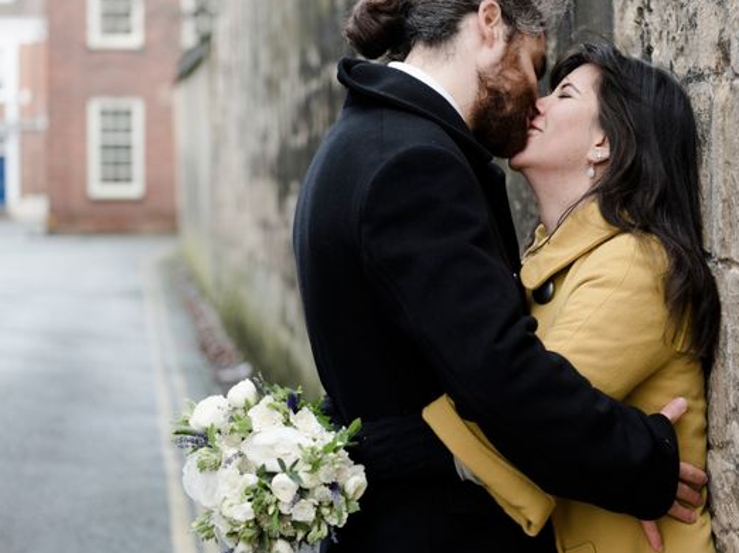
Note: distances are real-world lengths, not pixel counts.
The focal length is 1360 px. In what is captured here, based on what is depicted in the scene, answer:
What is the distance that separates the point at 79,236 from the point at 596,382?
3518 cm

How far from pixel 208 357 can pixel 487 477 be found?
1094 cm

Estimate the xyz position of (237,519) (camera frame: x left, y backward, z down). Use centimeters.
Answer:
(24, -248, 45)

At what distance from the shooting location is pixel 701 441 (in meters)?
2.73

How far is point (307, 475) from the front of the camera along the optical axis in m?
2.47

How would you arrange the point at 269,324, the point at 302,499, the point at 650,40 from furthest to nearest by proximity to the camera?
1. the point at 269,324
2. the point at 650,40
3. the point at 302,499

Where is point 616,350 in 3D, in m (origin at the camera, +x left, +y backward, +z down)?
(-0.45, -2.46, 0.13)

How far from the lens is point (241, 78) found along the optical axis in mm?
14050

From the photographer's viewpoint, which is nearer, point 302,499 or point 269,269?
point 302,499

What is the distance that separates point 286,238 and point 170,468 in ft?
7.20

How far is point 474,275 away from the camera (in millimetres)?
2313

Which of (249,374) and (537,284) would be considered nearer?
(537,284)

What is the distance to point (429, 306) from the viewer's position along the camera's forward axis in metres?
2.32

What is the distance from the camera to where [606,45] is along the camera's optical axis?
2837 millimetres

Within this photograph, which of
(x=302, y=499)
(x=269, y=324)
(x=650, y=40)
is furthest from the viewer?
(x=269, y=324)

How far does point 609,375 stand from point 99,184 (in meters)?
35.8

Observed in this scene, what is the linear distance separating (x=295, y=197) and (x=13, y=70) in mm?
45753

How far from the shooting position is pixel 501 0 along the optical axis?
2.62m

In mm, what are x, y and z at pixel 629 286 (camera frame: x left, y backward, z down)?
(-478, -2502, 18)

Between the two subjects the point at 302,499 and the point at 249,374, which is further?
the point at 249,374

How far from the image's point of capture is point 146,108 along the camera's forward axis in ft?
123

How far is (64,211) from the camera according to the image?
37.3m

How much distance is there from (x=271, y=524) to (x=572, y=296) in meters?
0.70
